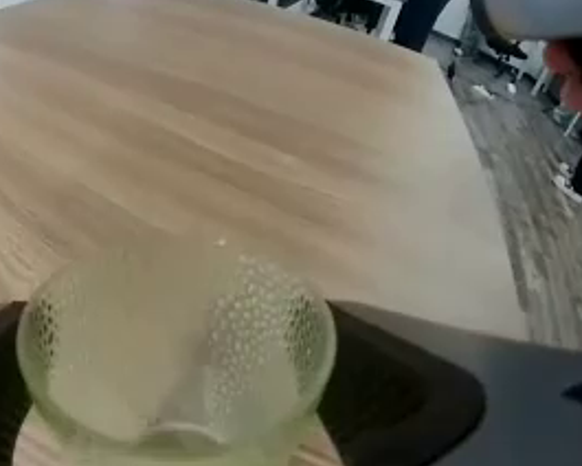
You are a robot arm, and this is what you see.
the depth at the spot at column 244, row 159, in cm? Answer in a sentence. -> From the viewpoint of this photo, the spot at column 244, row 159 is 27.5 cm away.
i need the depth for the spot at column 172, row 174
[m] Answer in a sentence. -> The spot at column 172, row 174 has a depth from the camera of 0.235 m.
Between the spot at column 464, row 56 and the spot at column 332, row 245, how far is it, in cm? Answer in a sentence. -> The spot at column 332, row 245 and the spot at column 464, row 56 are 635.5 cm apart.
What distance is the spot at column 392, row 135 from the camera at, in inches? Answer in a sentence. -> The spot at column 392, row 135 is at a depth of 15.2 in.
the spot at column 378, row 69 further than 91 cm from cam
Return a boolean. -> false
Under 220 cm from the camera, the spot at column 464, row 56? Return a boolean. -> false
